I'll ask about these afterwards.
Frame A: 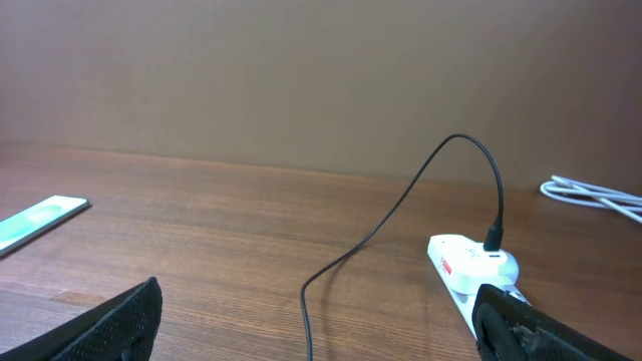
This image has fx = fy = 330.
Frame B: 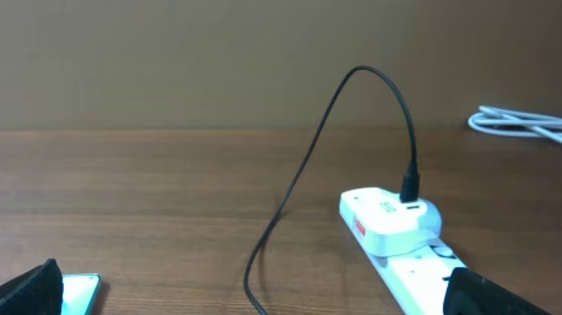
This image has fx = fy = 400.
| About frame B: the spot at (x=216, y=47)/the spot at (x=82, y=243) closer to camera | The spot at (x=82, y=243) |
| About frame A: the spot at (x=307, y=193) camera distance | 55.9 centimeters |
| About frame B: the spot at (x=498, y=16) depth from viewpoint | 56.2 centimeters |
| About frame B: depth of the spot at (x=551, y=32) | 57.3 centimeters |
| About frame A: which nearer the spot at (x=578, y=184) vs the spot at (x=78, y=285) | The spot at (x=78, y=285) |
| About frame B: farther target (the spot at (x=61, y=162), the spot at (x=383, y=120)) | The spot at (x=383, y=120) |
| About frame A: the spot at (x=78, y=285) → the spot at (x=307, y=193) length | 33.3 centimeters |
